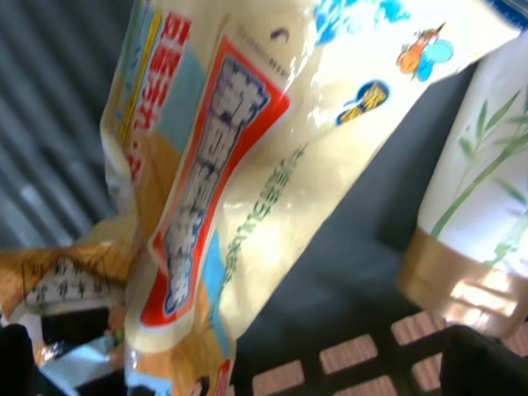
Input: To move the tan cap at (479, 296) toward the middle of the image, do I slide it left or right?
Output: left
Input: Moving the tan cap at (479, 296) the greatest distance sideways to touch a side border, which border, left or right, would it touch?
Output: left
